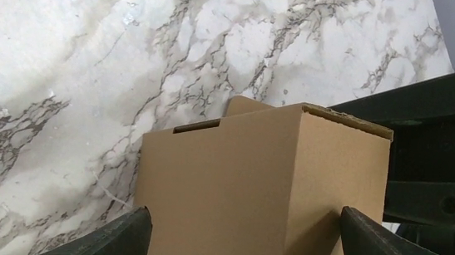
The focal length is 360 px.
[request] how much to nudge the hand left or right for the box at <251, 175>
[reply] right by 0.3 cm
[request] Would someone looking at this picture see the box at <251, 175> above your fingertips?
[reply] yes
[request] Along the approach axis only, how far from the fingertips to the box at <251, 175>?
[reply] ~1.5 cm
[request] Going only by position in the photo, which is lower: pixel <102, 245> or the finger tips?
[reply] pixel <102, 245>
